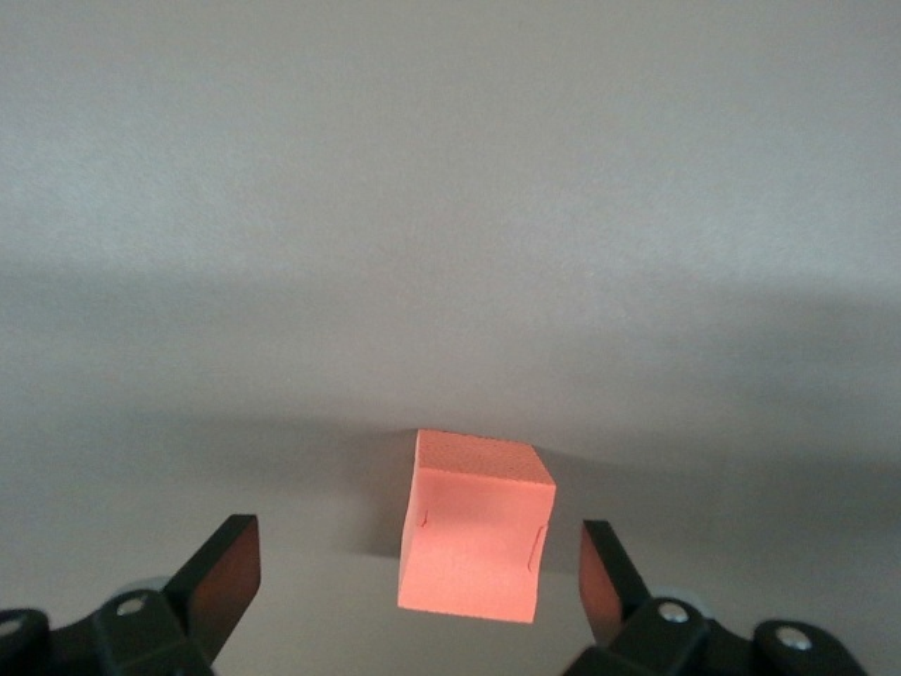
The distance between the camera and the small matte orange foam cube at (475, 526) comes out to 21.5 centimetres.
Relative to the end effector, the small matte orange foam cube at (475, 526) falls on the right.
